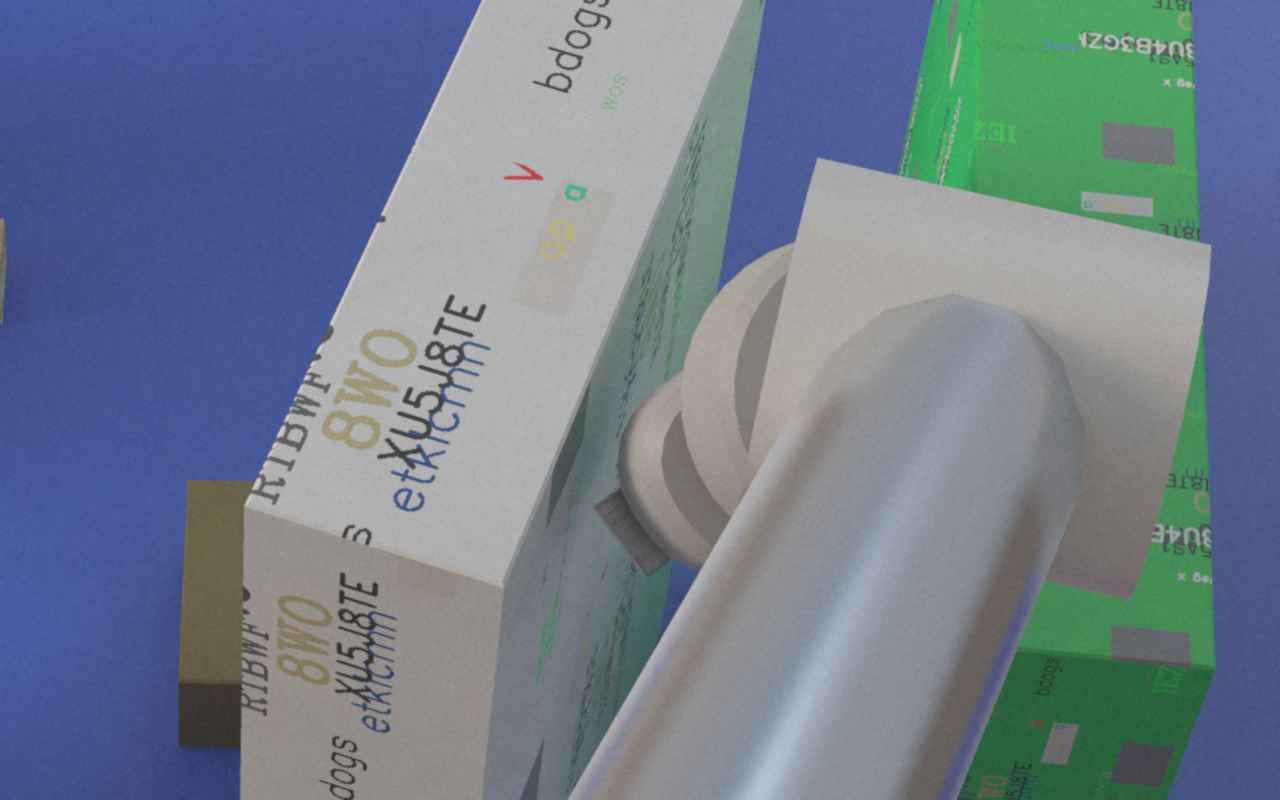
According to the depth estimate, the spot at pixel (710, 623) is 0.58 metres from the camera.
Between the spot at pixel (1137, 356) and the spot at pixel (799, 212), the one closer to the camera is the spot at pixel (1137, 356).
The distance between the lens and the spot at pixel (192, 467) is 1.21 metres.
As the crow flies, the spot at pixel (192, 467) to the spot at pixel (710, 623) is 0.65 metres.
